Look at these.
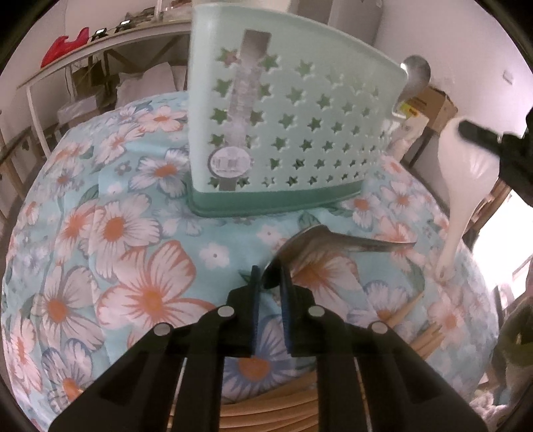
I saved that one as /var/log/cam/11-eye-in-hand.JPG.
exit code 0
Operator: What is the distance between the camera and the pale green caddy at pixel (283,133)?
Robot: Approximately 112 millimeters.
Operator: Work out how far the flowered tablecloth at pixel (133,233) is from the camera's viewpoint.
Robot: Approximately 118 millimeters.
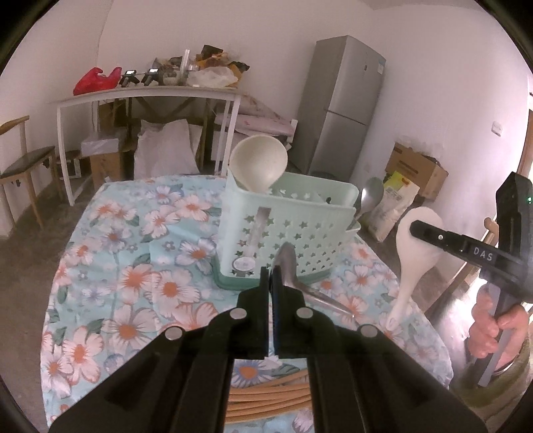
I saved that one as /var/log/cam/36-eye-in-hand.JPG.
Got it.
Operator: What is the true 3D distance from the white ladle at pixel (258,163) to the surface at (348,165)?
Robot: Approximately 2250 millimeters.
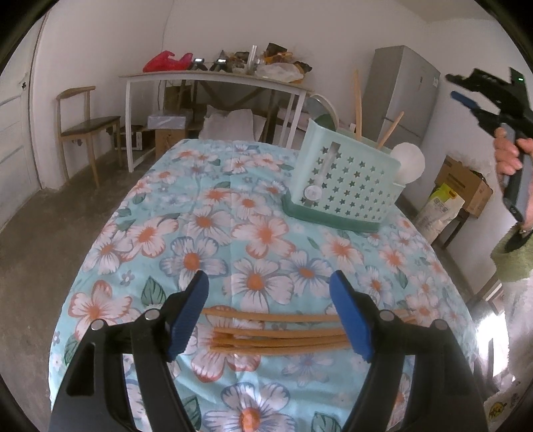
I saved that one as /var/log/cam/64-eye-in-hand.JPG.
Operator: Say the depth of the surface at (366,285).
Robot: Approximately 224 millimeters.
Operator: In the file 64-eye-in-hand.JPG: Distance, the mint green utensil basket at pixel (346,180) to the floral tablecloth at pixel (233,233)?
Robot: Approximately 167 millimeters.
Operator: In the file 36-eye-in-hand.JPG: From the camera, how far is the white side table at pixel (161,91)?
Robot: Approximately 761 millimeters.
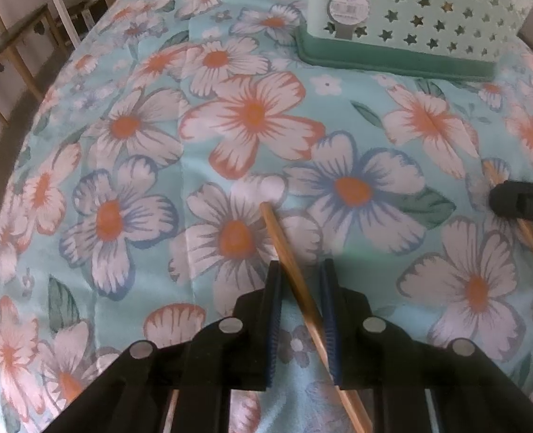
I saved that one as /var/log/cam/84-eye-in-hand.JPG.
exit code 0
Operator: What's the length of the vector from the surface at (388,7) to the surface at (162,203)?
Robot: Approximately 176 millimeters.
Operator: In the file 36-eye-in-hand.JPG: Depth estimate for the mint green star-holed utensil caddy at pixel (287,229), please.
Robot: Approximately 205 millimeters.
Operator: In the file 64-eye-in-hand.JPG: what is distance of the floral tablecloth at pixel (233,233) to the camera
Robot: Approximately 239 millimeters.
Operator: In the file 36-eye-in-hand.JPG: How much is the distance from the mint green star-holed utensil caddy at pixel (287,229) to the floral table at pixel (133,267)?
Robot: Approximately 207 millimeters.
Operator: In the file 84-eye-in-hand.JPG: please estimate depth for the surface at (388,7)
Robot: Approximately 135 millimeters.
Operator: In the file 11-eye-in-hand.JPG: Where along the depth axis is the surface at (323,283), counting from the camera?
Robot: Approximately 130 millimeters.
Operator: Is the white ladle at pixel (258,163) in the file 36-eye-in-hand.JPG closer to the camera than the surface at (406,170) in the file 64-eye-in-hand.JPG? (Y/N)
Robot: Y.
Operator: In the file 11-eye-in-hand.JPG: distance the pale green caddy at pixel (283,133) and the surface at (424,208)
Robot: Approximately 228 millimeters.
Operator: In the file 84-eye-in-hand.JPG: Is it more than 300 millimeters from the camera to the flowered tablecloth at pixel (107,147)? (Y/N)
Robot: N.
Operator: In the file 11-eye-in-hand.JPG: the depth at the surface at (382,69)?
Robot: Approximately 83 millimeters.
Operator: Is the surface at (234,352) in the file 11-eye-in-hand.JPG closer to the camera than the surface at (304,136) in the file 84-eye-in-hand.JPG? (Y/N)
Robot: Y.
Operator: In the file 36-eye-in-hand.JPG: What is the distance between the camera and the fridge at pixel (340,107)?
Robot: Approximately 1679 millimeters.
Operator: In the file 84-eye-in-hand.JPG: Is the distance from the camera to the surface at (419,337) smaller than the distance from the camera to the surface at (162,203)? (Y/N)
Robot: Y.
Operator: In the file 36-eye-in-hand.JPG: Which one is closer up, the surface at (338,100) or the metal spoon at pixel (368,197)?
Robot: The metal spoon at pixel (368,197).
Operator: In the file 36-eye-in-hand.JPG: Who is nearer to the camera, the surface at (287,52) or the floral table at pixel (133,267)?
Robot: The floral table at pixel (133,267).
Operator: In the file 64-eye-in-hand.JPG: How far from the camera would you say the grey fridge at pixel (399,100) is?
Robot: Approximately 1411 millimeters.
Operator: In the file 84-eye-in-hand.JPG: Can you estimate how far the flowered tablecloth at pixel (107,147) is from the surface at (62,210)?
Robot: Approximately 44 millimeters.
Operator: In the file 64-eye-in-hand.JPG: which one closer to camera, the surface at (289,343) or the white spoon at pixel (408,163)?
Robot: The surface at (289,343).
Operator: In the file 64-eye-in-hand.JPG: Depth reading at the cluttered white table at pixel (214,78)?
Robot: Approximately 904 millimeters.
